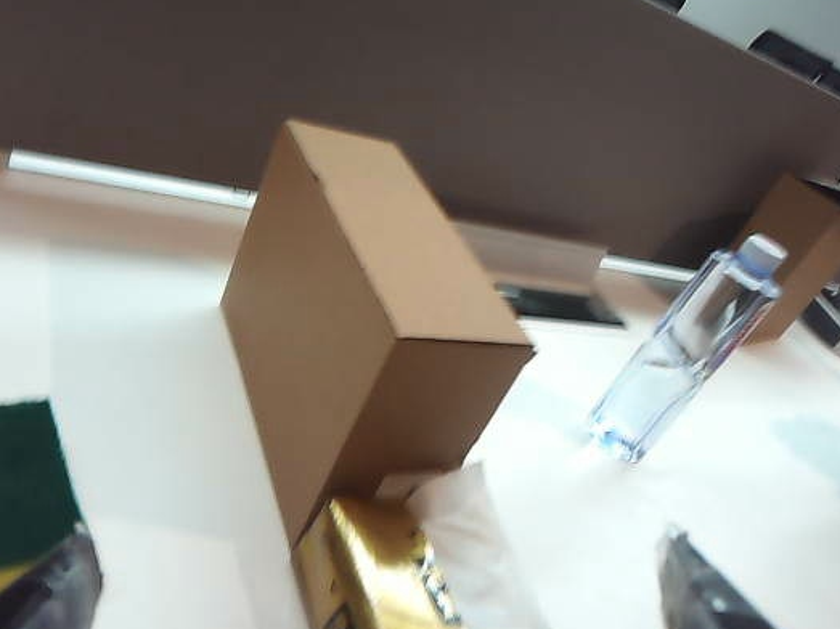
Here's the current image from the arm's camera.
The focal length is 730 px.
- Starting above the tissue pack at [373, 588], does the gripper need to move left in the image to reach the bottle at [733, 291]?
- no
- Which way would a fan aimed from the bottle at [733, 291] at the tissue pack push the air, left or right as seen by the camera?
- left
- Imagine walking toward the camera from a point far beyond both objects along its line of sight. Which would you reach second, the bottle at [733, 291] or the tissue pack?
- the tissue pack
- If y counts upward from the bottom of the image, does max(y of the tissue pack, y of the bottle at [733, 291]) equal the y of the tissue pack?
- no
